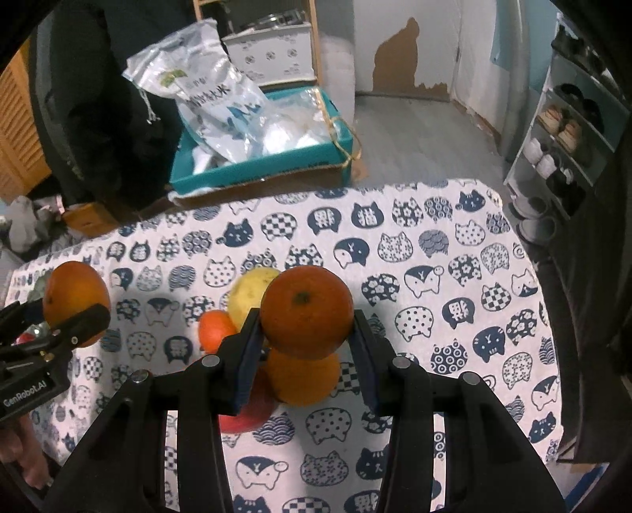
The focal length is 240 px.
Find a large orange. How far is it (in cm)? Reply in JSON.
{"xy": [306, 312], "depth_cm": 9.4}
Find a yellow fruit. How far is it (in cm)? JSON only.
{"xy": [247, 294], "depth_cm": 19.2}
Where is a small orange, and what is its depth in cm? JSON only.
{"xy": [216, 324], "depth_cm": 20.3}
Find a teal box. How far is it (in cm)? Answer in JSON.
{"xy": [326, 154], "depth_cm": 40.6}
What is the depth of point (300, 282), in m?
0.101
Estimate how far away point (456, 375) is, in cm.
18.1
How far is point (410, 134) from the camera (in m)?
1.002
